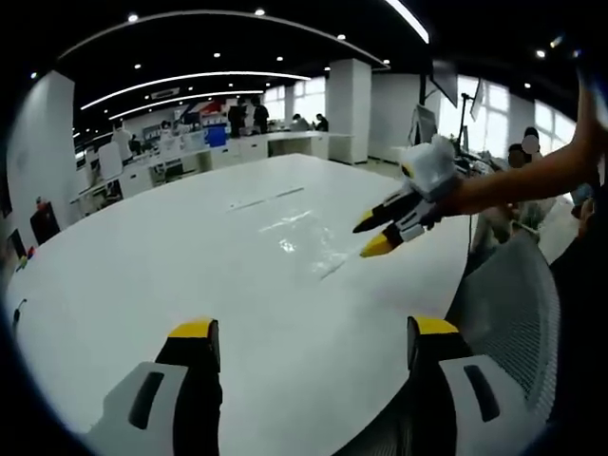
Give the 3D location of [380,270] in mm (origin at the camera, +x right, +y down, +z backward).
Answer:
(133, 78, -359)

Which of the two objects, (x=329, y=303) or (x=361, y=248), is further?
(x=361, y=248)

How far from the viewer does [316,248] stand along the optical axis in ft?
1.378

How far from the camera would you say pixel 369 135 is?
4.835m

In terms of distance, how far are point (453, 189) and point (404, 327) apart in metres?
0.209

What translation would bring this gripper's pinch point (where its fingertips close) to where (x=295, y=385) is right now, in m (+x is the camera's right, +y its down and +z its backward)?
(-0.013, 0.132, -0.059)

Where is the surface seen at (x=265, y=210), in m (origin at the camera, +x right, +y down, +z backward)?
(-0.127, -0.053, -0.571)

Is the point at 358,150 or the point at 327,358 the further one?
the point at 358,150

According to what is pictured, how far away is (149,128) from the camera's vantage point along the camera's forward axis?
367.9 centimetres

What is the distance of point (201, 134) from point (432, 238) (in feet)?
8.824

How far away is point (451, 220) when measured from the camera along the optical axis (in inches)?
21.21

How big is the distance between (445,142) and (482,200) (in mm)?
102

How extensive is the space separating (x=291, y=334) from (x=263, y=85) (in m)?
7.945

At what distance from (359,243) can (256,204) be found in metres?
0.341

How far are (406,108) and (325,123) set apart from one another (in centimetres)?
218.2

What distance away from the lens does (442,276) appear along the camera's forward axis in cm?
33.3

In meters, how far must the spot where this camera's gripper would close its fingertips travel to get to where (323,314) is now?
0.171

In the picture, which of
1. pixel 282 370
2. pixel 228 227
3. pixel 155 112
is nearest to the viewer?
pixel 282 370

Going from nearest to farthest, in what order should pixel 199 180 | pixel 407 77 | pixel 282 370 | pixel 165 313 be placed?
pixel 282 370
pixel 165 313
pixel 199 180
pixel 407 77

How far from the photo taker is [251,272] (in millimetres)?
353

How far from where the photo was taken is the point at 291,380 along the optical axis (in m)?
0.188

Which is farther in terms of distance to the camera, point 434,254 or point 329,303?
point 434,254

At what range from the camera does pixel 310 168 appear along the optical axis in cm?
100.6

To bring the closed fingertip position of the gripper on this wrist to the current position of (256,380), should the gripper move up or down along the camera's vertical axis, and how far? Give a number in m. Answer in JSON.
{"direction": "down", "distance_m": 0.130}

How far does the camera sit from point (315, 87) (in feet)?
16.650

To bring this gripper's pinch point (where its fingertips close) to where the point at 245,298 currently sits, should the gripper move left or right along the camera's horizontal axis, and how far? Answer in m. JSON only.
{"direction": "left", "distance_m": 0.100}

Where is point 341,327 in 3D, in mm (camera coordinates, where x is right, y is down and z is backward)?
(45, 138, -257)
